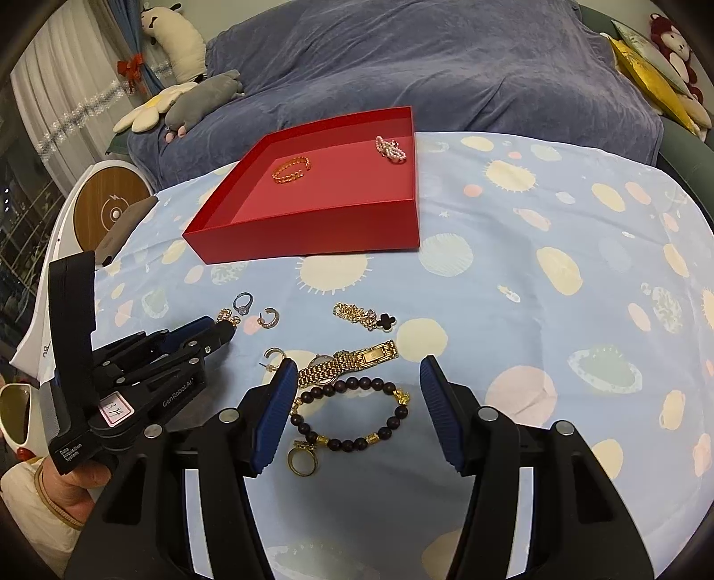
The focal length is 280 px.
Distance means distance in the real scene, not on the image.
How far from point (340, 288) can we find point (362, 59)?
109.2 cm

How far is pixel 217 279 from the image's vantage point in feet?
0.862

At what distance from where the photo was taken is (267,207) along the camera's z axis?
0.321 m

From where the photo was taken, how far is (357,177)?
1.017 ft

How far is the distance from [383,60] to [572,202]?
980mm

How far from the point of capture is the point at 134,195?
2.922 ft

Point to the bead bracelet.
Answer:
(353, 413)

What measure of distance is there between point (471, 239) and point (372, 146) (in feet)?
0.734

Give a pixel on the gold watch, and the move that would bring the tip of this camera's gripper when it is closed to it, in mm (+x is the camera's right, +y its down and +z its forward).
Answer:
(348, 362), offset (-7, 10, 45)

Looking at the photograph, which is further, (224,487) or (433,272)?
(433,272)

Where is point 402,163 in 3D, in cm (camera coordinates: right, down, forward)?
(5.5, -15.3, 30.7)

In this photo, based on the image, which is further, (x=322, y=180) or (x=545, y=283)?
(x=322, y=180)

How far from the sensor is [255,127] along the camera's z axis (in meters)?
0.781

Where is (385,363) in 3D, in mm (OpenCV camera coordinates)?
(19, 48, 174)

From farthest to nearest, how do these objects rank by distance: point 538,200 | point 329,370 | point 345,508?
point 538,200 → point 329,370 → point 345,508

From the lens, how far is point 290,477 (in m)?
0.139

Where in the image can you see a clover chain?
(364, 317)

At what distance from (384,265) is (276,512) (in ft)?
0.661

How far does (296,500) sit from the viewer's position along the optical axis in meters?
0.128

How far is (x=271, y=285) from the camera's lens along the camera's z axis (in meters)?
0.238

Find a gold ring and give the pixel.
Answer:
(302, 460)
